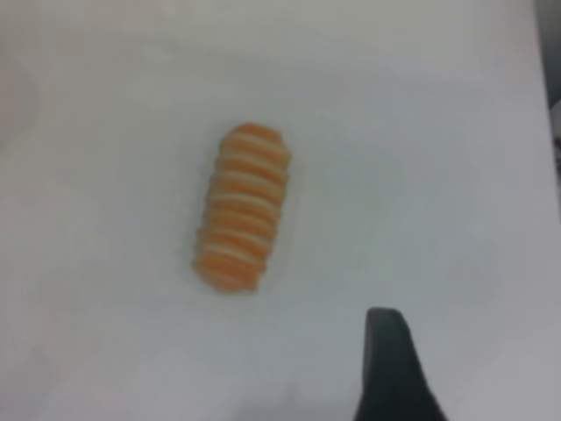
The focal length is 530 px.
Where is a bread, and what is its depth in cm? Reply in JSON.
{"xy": [250, 179], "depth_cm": 42.5}
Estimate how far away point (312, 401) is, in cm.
41.3
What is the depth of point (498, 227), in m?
0.488
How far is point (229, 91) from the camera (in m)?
0.501
